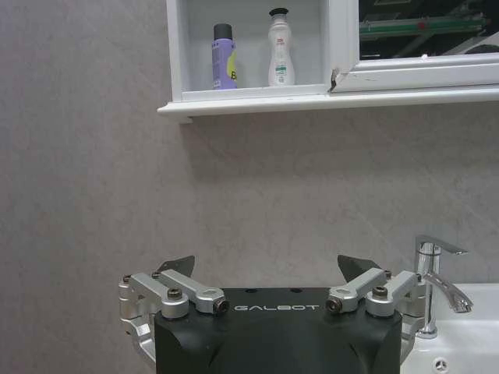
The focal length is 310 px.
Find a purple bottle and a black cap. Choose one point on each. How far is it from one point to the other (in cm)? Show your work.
Purple bottle: at (224, 46), depth: about 55.2 cm
Black cap: at (222, 30), depth: about 55.3 cm
Offset in the image plane: about 2.9 cm
Depth offset = 55.3 - 55.2 = 0.1 cm
Total distance = sqrt(offset in the image plane^2 + depth offset^2) = sqrt(2.9^2 + 0.1^2) = 2.9 cm
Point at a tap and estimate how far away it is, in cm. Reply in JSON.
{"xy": [430, 247], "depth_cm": 54.1}
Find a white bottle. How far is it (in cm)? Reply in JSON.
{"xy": [281, 72], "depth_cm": 56.2}
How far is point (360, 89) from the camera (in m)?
0.518
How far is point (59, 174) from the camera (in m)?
0.685
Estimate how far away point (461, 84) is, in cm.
50.3
